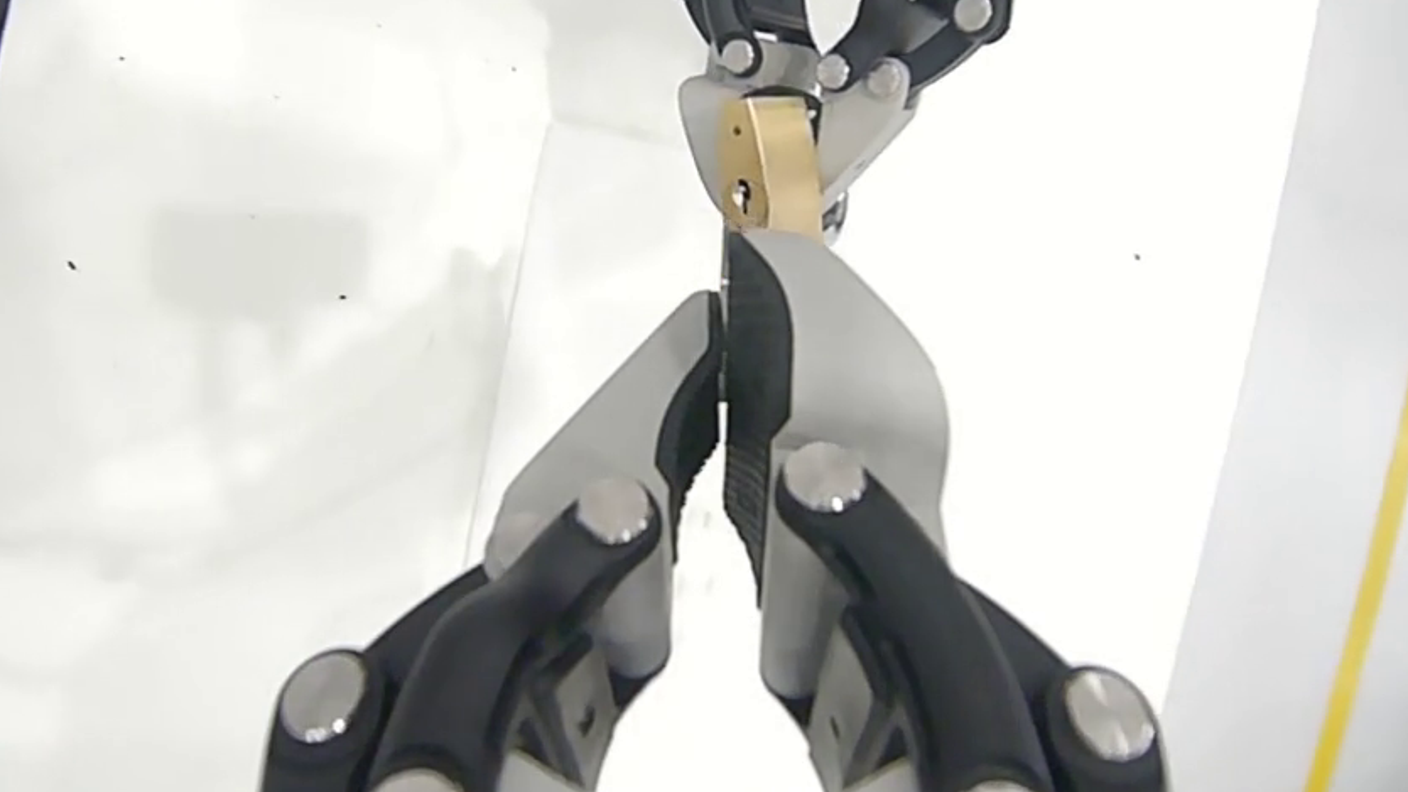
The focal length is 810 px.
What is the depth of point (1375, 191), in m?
1.630
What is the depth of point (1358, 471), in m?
1.663
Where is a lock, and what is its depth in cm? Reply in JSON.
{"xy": [774, 166], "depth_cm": 17.8}
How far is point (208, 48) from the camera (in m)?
0.284
